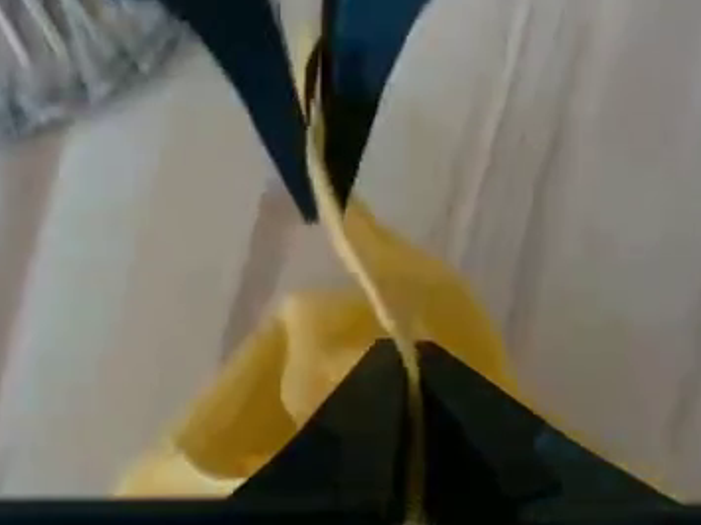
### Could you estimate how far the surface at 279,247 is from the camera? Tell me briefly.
It's 29.0 cm away.

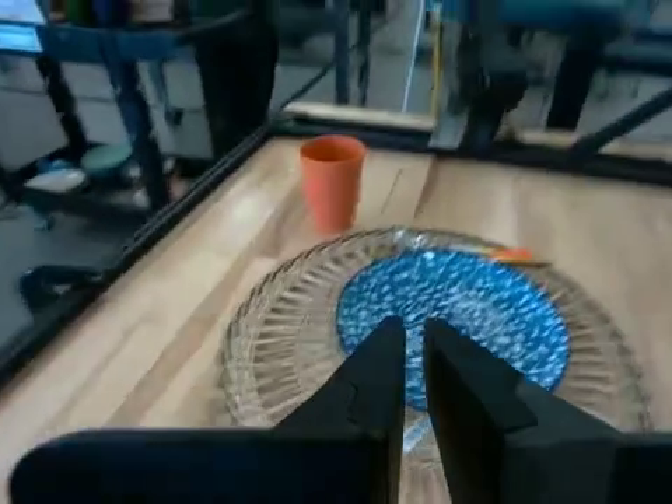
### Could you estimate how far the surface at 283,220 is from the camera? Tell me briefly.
It's 56.4 cm away.

